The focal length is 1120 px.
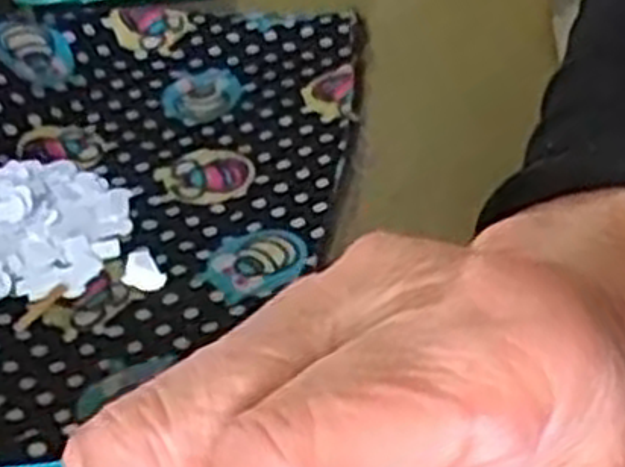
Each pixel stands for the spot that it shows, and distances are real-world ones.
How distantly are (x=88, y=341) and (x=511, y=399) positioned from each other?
8.74 inches

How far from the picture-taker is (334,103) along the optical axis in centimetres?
42.8

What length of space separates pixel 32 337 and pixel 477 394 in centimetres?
23.4

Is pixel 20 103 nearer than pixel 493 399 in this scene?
No

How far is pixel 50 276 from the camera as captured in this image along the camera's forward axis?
14.90 inches

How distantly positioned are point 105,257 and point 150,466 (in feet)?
0.76

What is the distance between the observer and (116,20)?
0.47m

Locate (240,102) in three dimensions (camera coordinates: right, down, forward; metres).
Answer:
(-0.028, -0.051, 0.440)

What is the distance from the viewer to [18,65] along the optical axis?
44.5 cm

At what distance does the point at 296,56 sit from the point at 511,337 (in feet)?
1.02

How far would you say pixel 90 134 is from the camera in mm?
439

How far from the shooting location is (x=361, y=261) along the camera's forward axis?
177 millimetres

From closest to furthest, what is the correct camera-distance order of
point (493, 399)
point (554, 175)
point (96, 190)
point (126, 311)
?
point (493, 399) → point (554, 175) → point (126, 311) → point (96, 190)

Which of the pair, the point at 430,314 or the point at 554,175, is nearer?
the point at 430,314

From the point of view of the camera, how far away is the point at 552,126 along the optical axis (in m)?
0.28

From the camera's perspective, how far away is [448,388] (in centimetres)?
15.6

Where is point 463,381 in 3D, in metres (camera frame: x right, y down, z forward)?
(0.021, 0.021, 0.156)

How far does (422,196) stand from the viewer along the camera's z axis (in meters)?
0.39

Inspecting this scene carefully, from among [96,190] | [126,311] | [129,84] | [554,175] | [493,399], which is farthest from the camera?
[129,84]

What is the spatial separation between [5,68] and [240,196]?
0.369 feet

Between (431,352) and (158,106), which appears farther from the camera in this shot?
(158,106)

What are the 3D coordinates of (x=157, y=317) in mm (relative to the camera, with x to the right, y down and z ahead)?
(-49, 27, 360)
